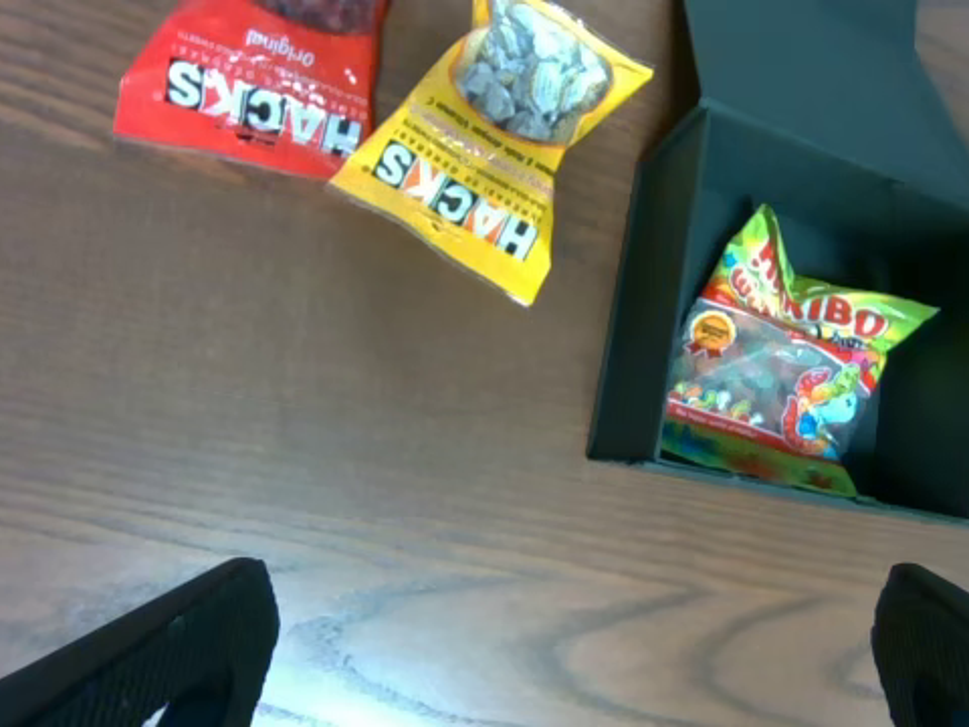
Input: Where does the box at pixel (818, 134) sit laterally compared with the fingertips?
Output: 132 millimeters right
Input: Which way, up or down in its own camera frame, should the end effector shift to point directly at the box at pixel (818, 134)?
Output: Up
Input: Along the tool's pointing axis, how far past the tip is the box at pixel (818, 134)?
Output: 296 millimeters
